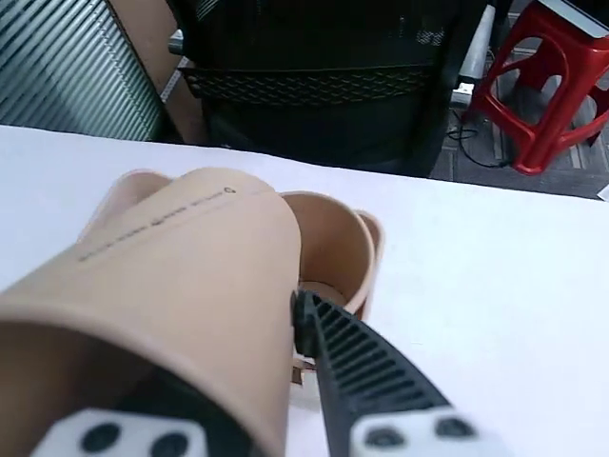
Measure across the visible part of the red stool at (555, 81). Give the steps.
Physical span ≈ 31.9 cm
Opposite edges: (517, 146), (584, 33)
Span in the image = √((584 - 517)² + (146 - 33)²) = 131 px
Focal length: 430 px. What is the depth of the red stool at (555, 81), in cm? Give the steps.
Depth = focal length × physical span / span in the image = 430 × 31.9 / 131 = 104.7 cm
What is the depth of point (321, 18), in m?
0.568
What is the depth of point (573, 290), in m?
0.362
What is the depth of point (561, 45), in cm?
101.7
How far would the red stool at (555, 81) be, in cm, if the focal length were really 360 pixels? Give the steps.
Depth = focal length × physical span / span in the image = 360 × 31.9 / 131 = 87.7 cm
